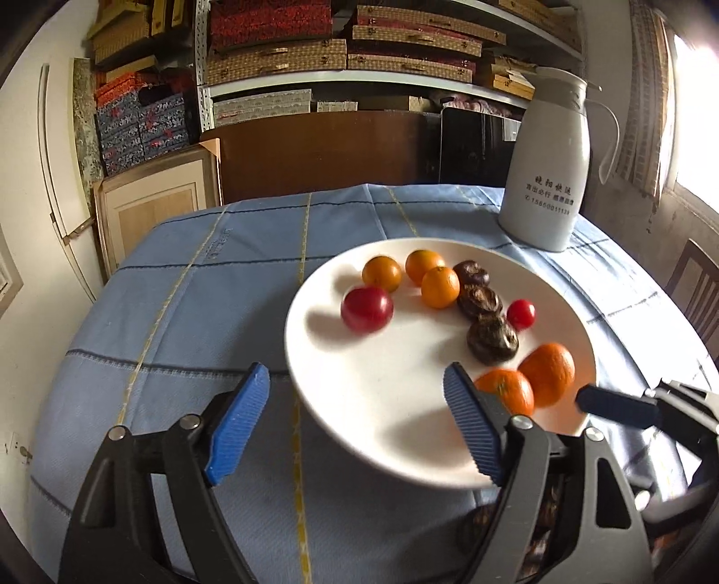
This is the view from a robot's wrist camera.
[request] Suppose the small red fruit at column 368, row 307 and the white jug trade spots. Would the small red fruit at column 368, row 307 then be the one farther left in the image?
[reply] no
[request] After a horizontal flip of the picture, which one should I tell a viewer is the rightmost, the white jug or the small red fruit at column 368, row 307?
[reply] the small red fruit
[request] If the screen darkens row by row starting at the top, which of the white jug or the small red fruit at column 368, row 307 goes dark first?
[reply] the white jug
